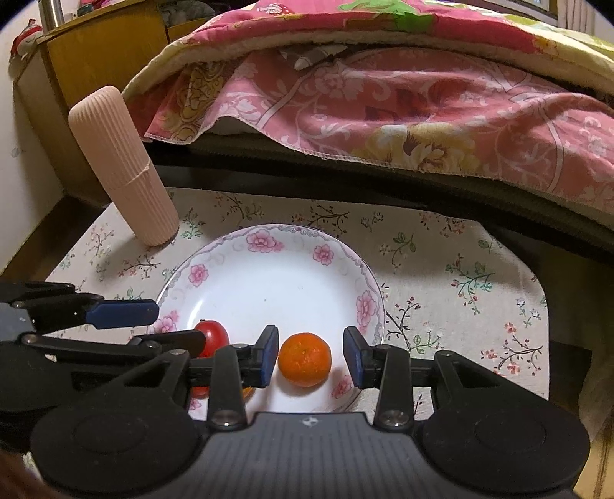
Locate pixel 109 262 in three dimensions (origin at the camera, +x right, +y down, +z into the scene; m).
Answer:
(-0.254, -0.004, 0.298)

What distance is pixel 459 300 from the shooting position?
22.0 cm

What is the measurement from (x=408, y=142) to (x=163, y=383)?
195 mm

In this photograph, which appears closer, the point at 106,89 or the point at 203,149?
the point at 106,89

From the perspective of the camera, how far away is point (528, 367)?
0.553 ft

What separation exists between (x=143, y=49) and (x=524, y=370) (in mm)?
960

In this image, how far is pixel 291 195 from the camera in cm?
28.5

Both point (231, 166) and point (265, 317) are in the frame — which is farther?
point (231, 166)

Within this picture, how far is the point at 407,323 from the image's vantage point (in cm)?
21.7

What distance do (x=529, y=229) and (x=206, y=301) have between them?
295mm

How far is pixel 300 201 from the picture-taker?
277 millimetres

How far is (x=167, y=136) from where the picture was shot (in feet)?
0.85

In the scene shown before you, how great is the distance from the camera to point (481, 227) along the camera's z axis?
8.12 inches

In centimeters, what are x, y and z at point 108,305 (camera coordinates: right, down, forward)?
(-12.6, 2.5, 14.5)

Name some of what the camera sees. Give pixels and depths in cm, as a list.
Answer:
- floral plate (269, 280): 25.0 cm

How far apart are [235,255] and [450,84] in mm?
234

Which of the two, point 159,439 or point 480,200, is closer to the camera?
point 159,439

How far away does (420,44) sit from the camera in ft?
0.55
